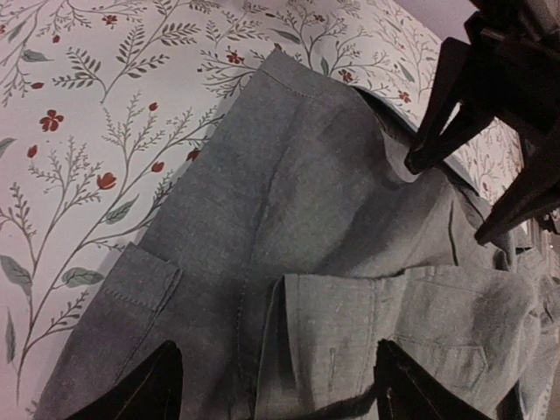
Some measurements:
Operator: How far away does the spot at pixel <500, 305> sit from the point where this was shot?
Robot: Roughly 141 millimetres.
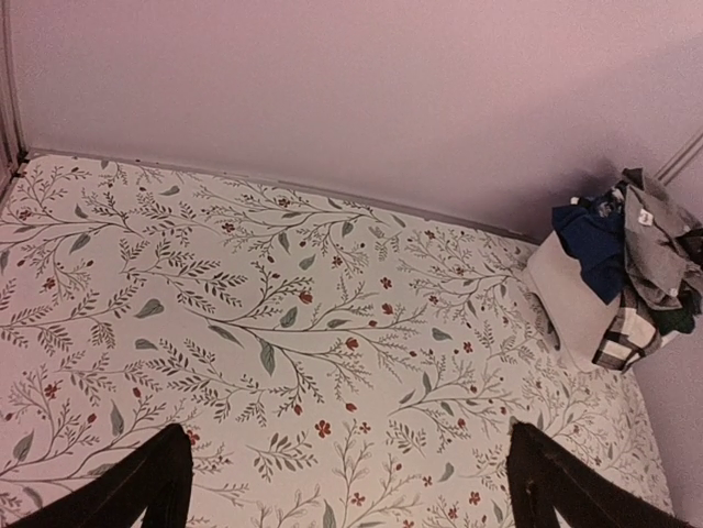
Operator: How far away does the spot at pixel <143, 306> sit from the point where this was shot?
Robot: Roughly 337 millimetres.
